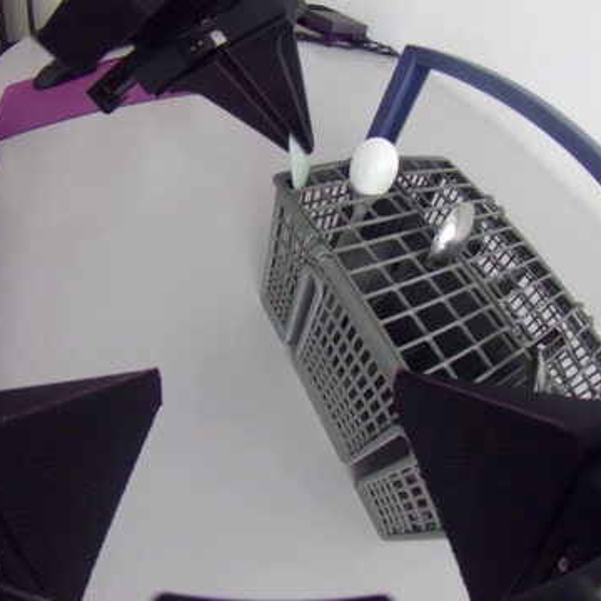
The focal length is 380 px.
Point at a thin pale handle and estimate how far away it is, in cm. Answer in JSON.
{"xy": [297, 164], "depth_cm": 19.9}
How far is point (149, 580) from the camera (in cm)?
16.5
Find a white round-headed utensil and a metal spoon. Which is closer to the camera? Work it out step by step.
White round-headed utensil: pixel (373, 164), depth ≈ 20.2 cm
Metal spoon: pixel (451, 226), depth ≈ 16.7 cm
Compare the depths: 16.7 < 20.2
Closer: metal spoon
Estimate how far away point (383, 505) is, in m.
0.189
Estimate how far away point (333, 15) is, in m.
0.844
